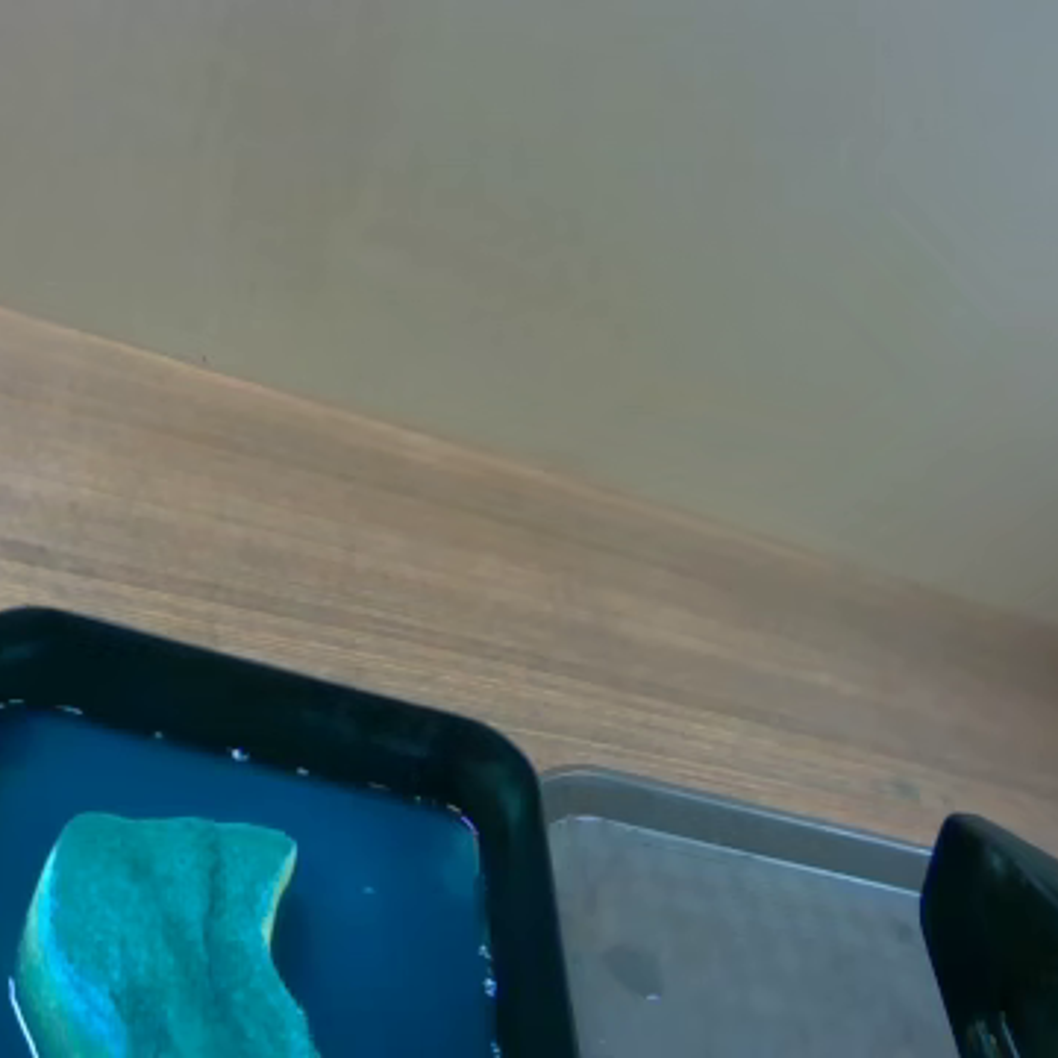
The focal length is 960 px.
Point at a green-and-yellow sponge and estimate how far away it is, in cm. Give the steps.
Position in the image: (145, 980)
Opposite edges: (22, 936), (268, 936)
Size in the image = 268 - 22 = 246 px
Real size ~ 5.9 cm
Distance from the camera = focal length * real size / size in the image = 960 * 5.9 / 246 = 23.0 cm
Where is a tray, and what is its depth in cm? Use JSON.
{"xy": [80, 718], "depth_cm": 31.3}
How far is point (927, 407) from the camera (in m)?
0.656
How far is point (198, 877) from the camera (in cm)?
24.8
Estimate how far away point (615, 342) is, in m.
0.614
